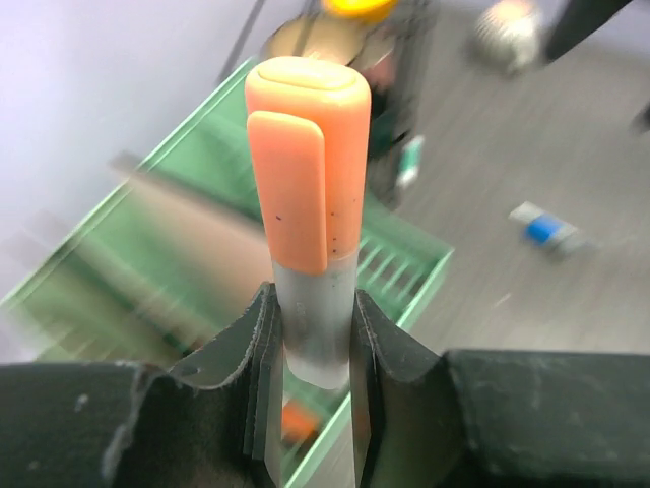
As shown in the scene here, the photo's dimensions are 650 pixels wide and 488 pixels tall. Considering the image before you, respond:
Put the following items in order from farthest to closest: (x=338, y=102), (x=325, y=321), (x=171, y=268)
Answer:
(x=171, y=268) → (x=325, y=321) → (x=338, y=102)

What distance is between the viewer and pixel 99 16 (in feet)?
1.559

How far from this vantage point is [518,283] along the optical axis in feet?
1.755

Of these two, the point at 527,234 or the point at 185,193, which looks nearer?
the point at 185,193

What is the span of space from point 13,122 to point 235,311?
33.7cm

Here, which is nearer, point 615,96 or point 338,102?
point 338,102

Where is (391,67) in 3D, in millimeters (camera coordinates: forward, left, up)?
(631, -104, 284)

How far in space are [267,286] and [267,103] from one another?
77mm

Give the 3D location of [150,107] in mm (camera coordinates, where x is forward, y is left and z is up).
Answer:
(591, 261, 207)

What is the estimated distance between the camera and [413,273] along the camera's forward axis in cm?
56.5

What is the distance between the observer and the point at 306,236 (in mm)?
86

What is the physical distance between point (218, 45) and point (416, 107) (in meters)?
0.346

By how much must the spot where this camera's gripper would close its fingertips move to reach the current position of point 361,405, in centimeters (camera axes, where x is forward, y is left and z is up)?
(-5.5, -1.2, -2.0)

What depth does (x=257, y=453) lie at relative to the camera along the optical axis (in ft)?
0.249

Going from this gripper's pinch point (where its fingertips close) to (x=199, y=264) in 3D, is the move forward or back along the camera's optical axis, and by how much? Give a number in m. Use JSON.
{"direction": "forward", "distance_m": 0.269}

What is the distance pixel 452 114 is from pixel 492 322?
360 mm

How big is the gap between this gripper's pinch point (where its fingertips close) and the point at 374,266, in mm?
438

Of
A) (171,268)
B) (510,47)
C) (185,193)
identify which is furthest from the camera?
(510,47)

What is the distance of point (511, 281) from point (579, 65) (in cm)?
42.0

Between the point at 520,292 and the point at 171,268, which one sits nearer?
the point at 171,268

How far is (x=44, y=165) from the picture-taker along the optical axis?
1.660ft

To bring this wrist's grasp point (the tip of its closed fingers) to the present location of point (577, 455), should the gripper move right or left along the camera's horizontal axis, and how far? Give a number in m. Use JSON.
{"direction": "right", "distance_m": 0.022}

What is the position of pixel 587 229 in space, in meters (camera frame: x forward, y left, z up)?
(0.549, -0.364, 0.023)

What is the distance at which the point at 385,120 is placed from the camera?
598 millimetres

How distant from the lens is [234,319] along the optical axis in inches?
20.20

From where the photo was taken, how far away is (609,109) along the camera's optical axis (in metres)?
0.624

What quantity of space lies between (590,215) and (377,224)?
302mm
